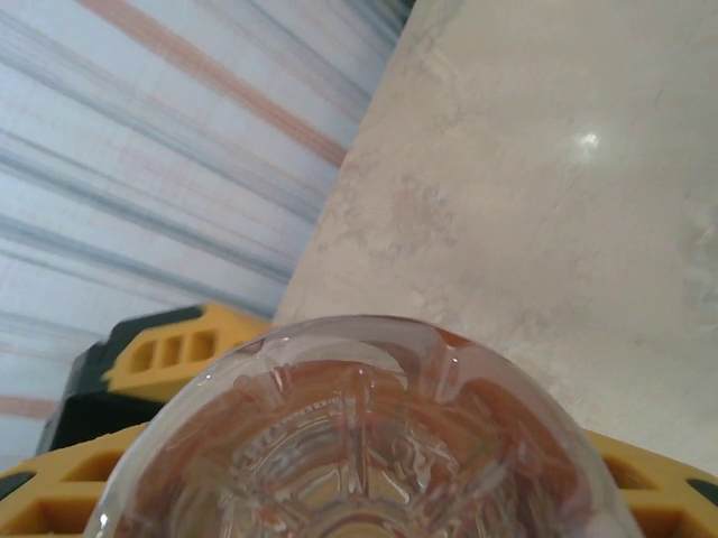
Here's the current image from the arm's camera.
Seen from the camera, pixel column 399, row 56 lies at a depth of 681 mm.
Of pixel column 688, row 452 and pixel column 63, row 70, nearest the camera position is pixel column 688, row 452.
Measured from the camera, pixel column 56, row 102 is 531 mm away.
In the real scene, pixel column 399, row 56 and pixel column 63, row 70 are separated by 456 mm, point to point.
The image puts pixel column 93, row 196 at a depth of 577 mm.
Of pixel column 332, row 256 and pixel column 541, row 84, nearest the camera position is pixel column 541, row 84.
